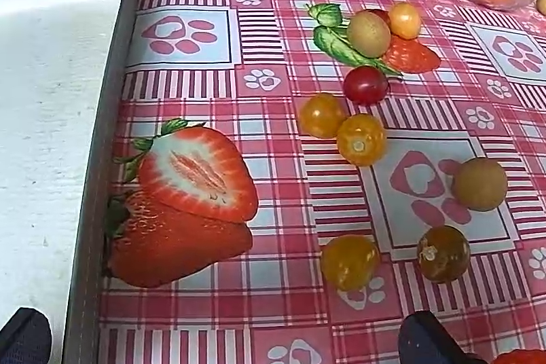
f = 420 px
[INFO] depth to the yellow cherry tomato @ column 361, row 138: 17.3 cm
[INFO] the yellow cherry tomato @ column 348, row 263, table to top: 1.6 cm
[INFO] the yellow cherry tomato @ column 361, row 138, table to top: 2.0 cm
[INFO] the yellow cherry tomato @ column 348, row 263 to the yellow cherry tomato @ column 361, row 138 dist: 5.9 cm
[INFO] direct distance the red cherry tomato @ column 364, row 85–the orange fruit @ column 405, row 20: 8.4 cm
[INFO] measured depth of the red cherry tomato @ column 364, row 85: 19.8 cm
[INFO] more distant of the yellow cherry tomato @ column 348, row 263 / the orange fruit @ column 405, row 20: The orange fruit
